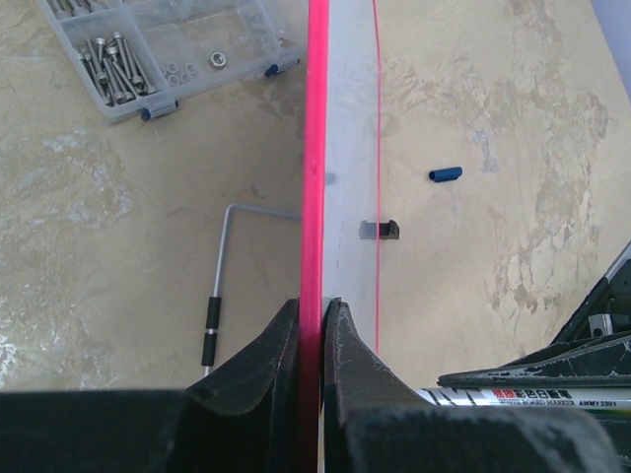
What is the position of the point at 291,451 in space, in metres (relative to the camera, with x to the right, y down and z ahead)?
(-0.005, 0.044, 0.087)

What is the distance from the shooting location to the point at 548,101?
566mm

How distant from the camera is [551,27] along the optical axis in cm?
58.2

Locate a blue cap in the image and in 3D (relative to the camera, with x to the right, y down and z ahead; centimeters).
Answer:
(444, 174), at (14.5, -6.9, 46.8)

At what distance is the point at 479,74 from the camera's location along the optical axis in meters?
0.514

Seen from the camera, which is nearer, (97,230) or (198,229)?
(97,230)

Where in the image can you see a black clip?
[378,230]

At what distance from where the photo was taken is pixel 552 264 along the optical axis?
54.9 cm

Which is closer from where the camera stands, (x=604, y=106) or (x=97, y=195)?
(x=97, y=195)

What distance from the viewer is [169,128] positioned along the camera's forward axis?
0.357 m

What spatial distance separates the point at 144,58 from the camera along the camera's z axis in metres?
0.329

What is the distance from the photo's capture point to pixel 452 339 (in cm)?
46.8

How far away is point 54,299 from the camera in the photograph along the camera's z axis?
1.033 feet

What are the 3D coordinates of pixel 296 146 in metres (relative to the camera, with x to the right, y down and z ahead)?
(-0.018, -0.085, 0.403)

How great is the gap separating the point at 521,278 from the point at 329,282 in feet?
1.538

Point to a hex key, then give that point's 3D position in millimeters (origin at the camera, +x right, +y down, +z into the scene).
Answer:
[213,313], at (-84, 65, 357)

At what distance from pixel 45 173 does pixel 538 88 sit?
1.900 feet

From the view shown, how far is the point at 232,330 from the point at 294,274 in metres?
0.074

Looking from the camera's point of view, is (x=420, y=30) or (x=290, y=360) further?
(x=420, y=30)

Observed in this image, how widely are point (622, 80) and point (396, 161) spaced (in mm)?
488
